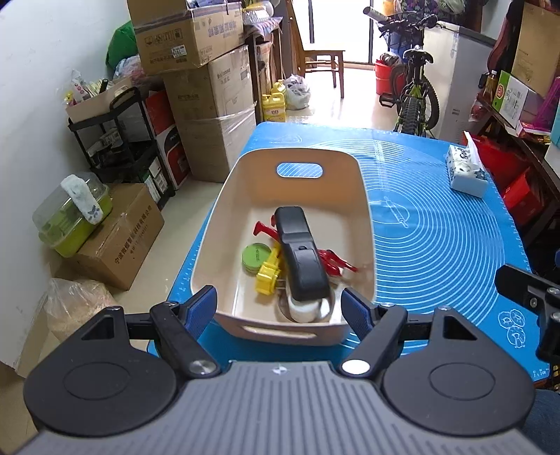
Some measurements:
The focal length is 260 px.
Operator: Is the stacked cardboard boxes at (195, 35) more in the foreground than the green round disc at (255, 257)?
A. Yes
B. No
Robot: B.
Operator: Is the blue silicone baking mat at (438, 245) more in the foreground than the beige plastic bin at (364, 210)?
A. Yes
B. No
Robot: B.
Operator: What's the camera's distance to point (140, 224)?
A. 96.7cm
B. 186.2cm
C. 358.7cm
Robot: A.
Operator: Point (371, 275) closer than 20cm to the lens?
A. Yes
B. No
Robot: B.
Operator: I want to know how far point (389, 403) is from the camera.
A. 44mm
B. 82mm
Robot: A.
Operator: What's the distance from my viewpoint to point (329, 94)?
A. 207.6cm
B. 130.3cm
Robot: A.
